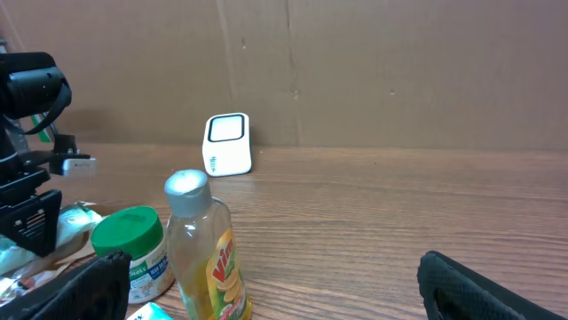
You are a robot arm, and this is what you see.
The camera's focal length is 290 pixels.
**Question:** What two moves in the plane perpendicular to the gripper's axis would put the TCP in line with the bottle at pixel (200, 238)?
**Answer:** 6.1 cm left, 7.0 cm down

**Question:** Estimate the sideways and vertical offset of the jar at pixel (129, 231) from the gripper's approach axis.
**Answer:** 15.6 cm left, 11.6 cm down

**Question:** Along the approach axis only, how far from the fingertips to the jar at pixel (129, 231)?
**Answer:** 16.0 cm

